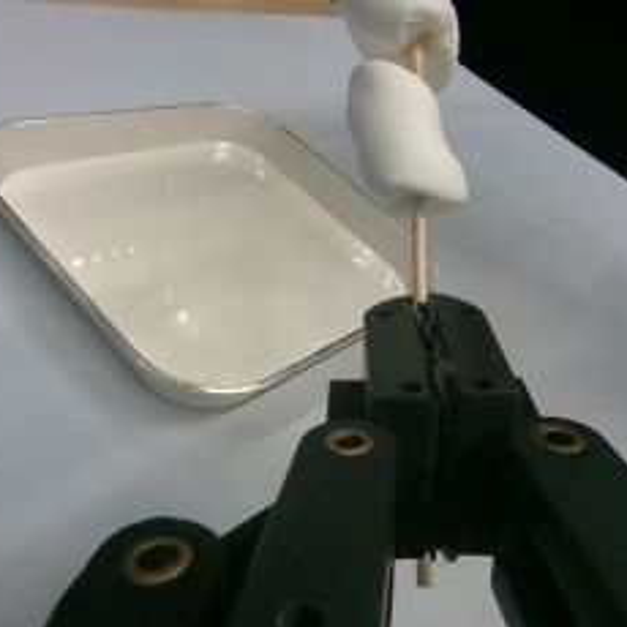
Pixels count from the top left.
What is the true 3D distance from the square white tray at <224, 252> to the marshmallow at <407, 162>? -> 0.146 m.
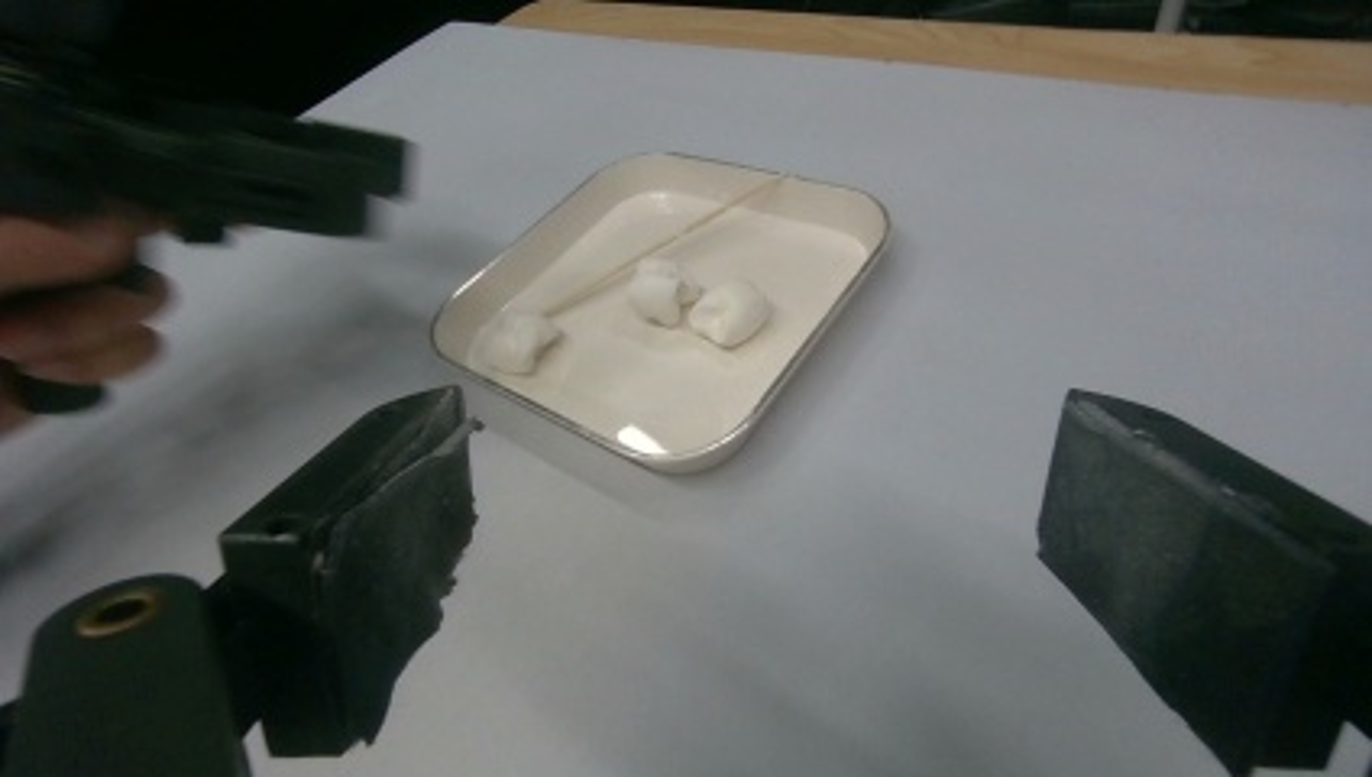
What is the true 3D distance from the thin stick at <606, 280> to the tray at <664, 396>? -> 0.079 m.
